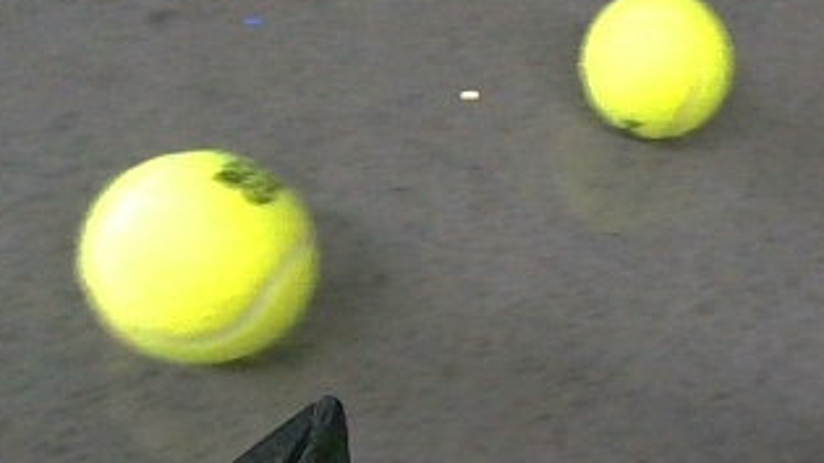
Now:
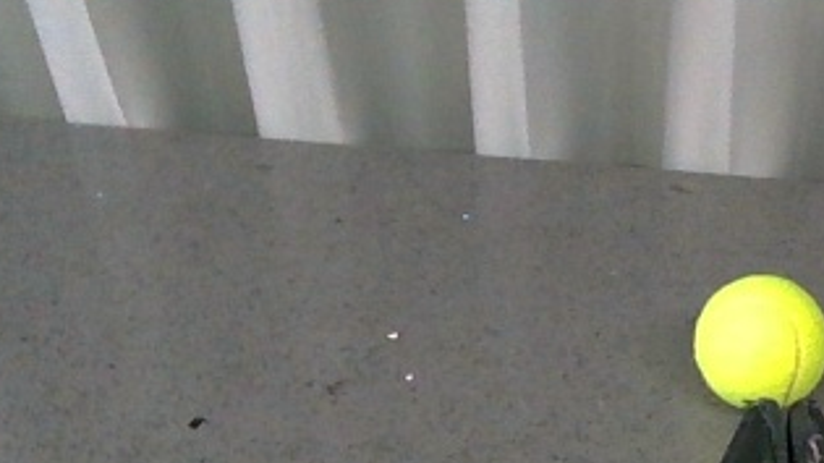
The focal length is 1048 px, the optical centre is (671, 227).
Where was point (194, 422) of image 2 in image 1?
out of view
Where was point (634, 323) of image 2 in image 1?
[517, 15]
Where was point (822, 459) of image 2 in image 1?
on the gripper
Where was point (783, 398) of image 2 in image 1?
[666, 129]
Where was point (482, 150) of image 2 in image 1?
out of view
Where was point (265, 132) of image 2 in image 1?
out of view
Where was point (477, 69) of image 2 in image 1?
out of view
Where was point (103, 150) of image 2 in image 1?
out of view
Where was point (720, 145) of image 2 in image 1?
out of view
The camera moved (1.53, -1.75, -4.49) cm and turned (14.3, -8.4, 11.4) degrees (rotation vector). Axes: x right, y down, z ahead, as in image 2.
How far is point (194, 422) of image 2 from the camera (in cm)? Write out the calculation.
Same point in image 1: out of view, so can't triangulate
Depth ≈ 49.4 cm
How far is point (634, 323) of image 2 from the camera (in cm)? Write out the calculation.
Same point in image 1: (517, 15)
Lens distortion: small
With the camera's turn undone = (517, 15) rotated by (-14.3, 8.4, -11.4) degrees = (661, 298)
Shift in x = 661 - 634 = 27 px
Pixels from centre = 661 - 671 = -10 px
Depth = (focal length × move right - pixels from centre × move ahead) / shift = (1048 × 1.53 - (-10) × (-4.49)) / 27 = (1603.44 - 44.9) / 27 = 1558.54 / 27 = 57.7 cm
